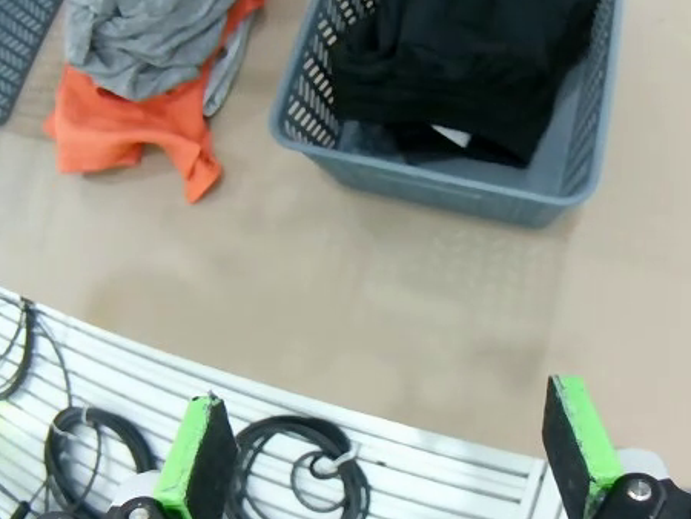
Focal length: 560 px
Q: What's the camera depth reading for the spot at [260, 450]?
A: Roughly 61.6 cm from the viewpoint.
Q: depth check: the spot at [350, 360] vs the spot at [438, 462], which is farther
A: The spot at [438, 462], I'd say.
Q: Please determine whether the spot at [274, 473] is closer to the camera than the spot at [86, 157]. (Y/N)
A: N
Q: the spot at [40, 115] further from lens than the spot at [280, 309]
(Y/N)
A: Y
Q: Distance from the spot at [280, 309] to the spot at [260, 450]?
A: It's about 22.1 cm.
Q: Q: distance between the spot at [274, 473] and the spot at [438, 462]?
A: 18.9 cm or so.
